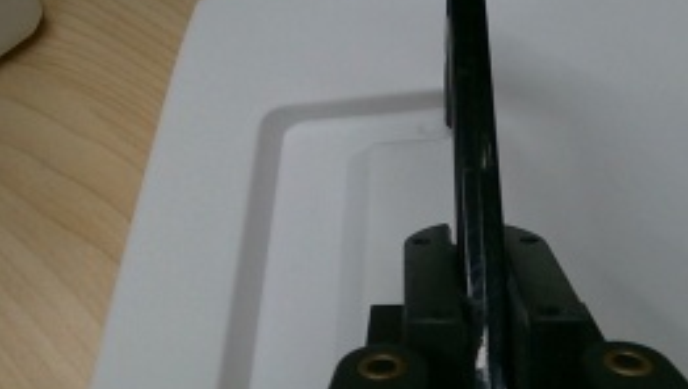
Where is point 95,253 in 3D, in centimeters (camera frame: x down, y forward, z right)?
(2.0, 20.3, -8.2)

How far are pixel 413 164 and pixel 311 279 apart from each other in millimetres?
48

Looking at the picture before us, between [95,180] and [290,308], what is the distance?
0.092 m

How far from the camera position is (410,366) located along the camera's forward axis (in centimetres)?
7.0

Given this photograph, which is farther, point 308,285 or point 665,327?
point 308,285

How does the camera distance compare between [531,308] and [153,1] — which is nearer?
[531,308]

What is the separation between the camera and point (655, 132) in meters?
0.166

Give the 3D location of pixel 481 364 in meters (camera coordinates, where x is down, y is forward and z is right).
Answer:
(0.025, 0.080, 0.020)

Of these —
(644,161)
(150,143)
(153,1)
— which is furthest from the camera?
(153,1)

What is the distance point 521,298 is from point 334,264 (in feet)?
0.327

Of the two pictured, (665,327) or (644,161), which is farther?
(644,161)

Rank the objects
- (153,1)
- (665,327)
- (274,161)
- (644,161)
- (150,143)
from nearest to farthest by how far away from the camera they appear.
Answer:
(665,327), (644,161), (274,161), (150,143), (153,1)

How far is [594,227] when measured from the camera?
0.159m

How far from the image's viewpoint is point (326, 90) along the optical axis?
192mm

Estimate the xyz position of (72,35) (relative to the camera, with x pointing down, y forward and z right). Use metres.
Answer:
(-0.063, 0.248, -0.106)

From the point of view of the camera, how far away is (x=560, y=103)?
178mm

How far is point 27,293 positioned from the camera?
0.668 ft

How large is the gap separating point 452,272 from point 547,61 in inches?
4.83

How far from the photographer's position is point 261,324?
17.2 centimetres

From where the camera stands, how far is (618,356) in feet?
0.222

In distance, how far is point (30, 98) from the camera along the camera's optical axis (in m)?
0.239

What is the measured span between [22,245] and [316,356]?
0.380 ft

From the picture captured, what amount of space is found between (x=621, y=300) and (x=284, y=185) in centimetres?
10.8
